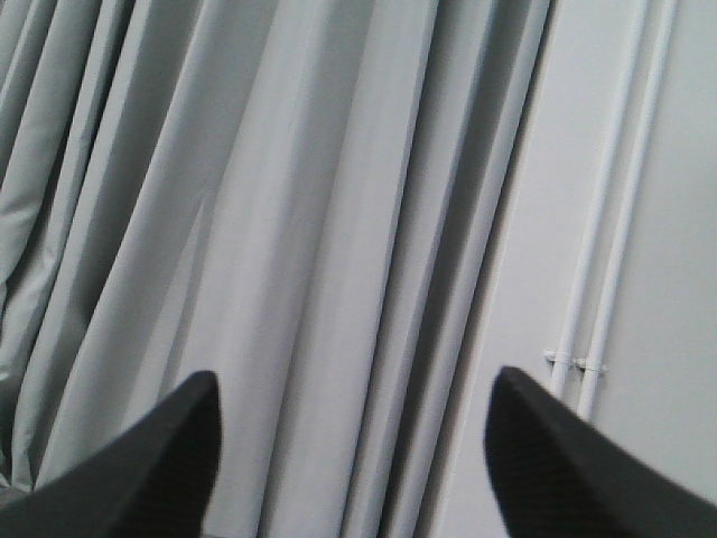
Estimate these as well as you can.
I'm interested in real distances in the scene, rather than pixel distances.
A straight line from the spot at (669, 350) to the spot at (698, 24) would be 0.51 m long.
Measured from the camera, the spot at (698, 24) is 0.86 m away.
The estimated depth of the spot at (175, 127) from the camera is 0.75 m.
